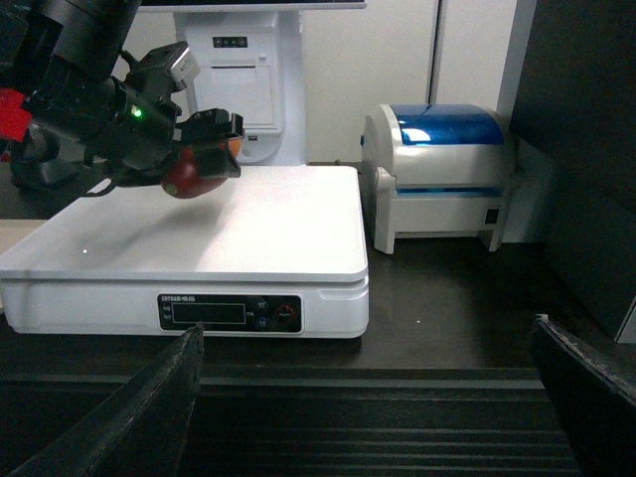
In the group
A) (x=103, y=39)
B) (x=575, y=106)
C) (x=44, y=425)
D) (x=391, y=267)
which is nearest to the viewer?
(x=103, y=39)

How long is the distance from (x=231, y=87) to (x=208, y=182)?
0.846 ft

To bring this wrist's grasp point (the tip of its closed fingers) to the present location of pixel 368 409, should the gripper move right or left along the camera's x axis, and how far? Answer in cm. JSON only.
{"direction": "right", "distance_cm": 3.3}

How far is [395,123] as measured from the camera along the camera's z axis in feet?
1.638

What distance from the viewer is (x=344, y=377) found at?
0.374 metres

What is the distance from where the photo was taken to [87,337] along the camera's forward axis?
15.86 inches

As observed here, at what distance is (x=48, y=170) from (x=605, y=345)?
90.1 cm

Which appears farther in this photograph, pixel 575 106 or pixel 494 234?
pixel 494 234

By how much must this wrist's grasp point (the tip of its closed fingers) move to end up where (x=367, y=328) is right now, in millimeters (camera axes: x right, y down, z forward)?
(35, 62, 317)

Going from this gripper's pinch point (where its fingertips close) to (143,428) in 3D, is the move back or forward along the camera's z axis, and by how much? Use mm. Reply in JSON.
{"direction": "back", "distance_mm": 28}

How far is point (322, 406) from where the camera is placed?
38.9 centimetres

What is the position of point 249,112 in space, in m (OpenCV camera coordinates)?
(-0.112, -0.200, 0.598)

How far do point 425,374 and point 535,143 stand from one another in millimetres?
273

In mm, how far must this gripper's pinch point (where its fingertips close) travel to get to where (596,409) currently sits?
50

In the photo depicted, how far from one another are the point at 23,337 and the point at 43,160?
1.549 ft

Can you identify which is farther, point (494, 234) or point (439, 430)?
point (494, 234)

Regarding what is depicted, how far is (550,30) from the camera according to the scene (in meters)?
0.402

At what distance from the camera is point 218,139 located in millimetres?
343

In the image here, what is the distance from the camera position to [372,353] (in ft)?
1.273

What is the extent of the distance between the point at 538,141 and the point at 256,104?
1.244 feet

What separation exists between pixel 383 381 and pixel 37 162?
74.3cm

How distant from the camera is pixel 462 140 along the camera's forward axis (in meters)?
0.483

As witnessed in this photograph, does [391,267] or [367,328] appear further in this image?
[391,267]

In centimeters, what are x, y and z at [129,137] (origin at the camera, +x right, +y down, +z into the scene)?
(-14.1, -7.9, 28.9)

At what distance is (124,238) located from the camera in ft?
1.342

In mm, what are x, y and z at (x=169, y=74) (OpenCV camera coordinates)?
(-128, -143, 330)

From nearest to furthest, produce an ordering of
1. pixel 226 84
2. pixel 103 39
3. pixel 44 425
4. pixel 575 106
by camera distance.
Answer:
pixel 103 39, pixel 575 106, pixel 44 425, pixel 226 84
